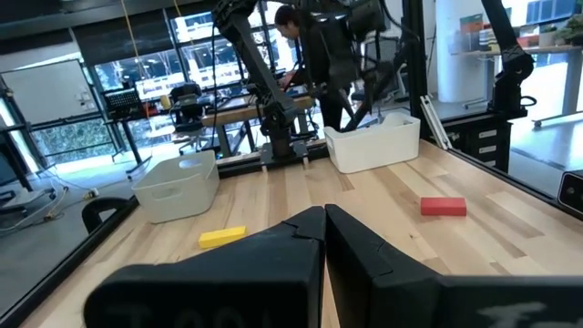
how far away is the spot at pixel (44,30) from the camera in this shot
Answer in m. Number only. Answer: 3.63
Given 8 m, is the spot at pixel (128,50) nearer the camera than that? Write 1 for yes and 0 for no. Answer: 1
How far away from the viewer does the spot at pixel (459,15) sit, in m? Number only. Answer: 3.57
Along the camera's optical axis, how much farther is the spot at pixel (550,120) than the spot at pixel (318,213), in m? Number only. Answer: 3.00
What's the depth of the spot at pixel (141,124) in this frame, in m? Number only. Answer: 3.97
